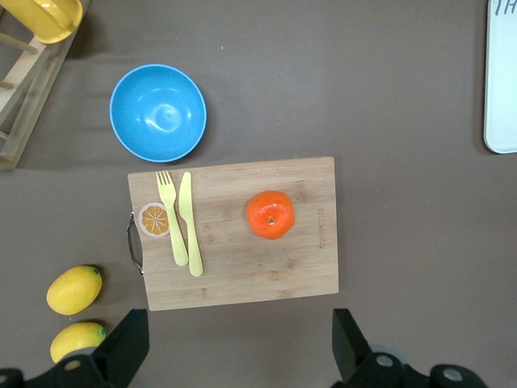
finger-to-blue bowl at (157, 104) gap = 394 millimetres
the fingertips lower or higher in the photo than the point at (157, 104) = Lower
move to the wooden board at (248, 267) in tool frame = Left by 12 millimetres, down by 86 millimetres, forward by 356 millimetres
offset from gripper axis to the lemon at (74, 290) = Left by 278 millimetres, down by 109 millimetres
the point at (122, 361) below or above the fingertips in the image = Below
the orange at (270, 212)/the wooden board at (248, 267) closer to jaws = The orange
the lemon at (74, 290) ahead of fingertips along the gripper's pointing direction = 306 millimetres
